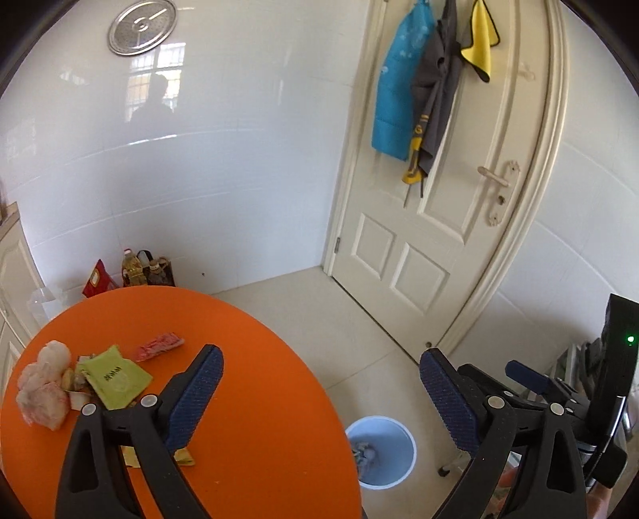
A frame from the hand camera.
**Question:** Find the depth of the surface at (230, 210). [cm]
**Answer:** 105.6

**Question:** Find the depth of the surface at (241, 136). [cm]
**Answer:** 87.2

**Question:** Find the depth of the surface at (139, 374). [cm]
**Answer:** 26.9

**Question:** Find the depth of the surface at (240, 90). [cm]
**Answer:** 75.0

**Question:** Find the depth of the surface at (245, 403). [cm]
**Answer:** 27.0

